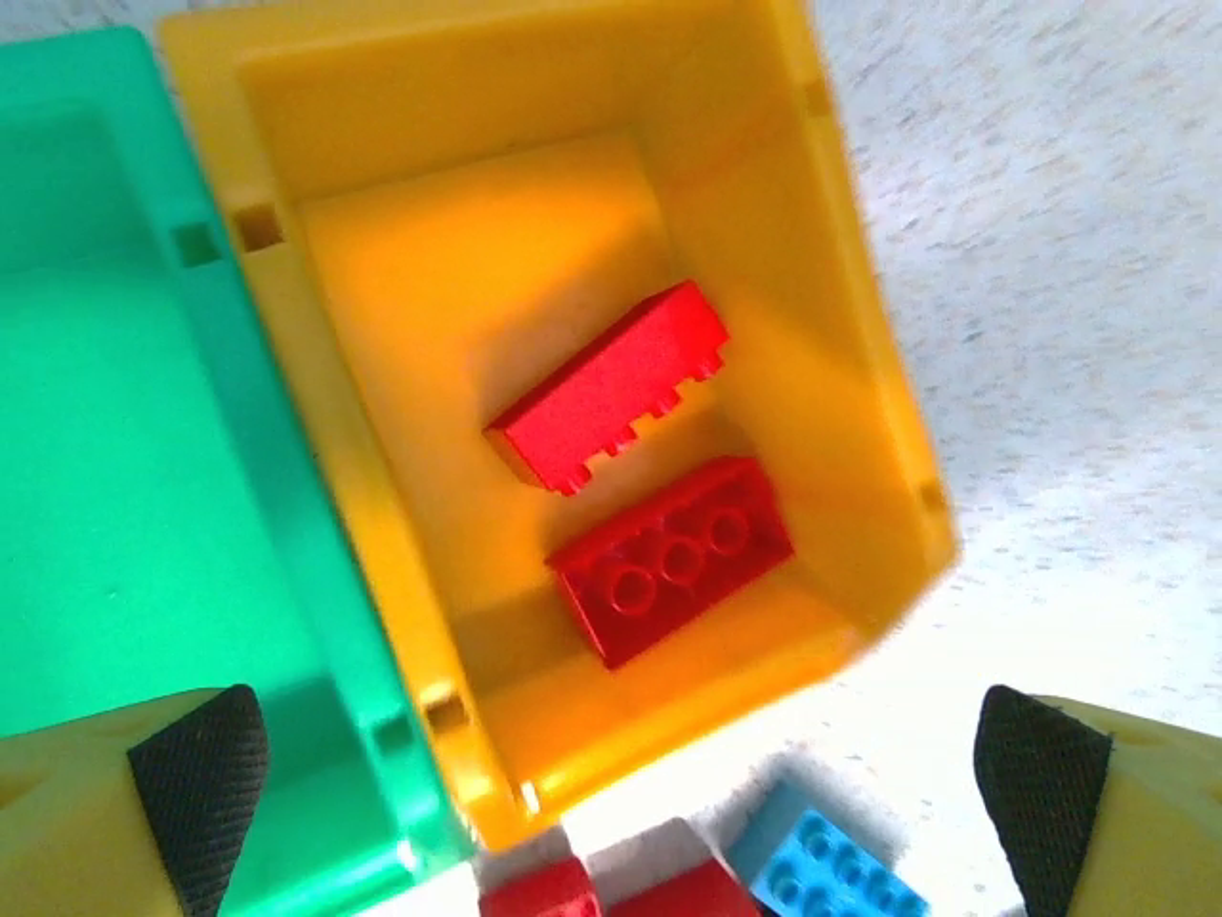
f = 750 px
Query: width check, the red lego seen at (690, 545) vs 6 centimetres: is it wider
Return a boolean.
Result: False
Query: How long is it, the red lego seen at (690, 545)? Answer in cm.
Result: ~6.5 centimetres
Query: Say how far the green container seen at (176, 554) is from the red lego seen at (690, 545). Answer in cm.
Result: ~13.2 centimetres
